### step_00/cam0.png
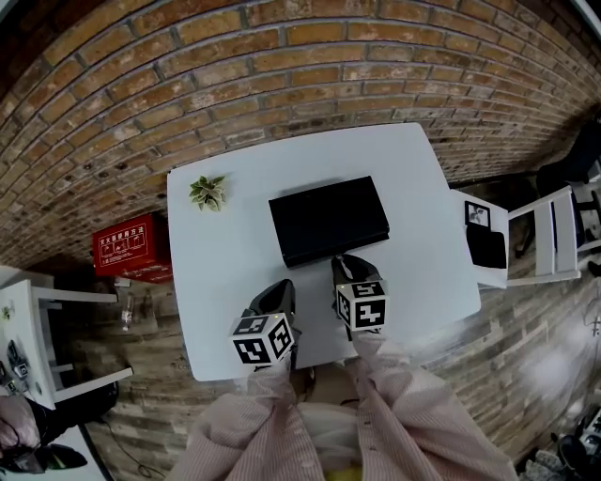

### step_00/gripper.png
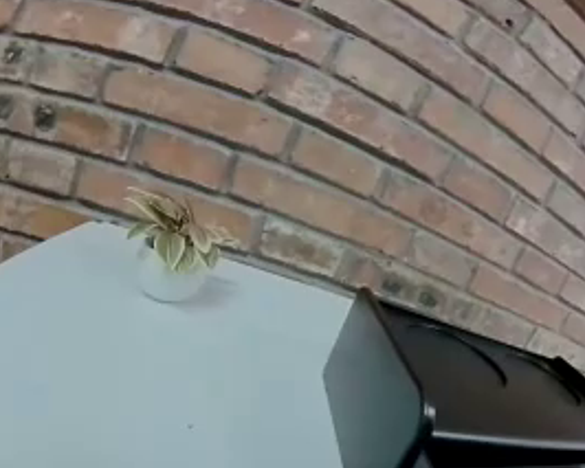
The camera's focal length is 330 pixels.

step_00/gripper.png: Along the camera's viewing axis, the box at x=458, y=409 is 5.1 inches out.
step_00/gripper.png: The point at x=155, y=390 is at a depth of 7.7 inches.
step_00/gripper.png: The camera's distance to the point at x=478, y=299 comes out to 17.6 inches.
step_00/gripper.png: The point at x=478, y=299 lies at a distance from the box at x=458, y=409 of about 14.9 inches.
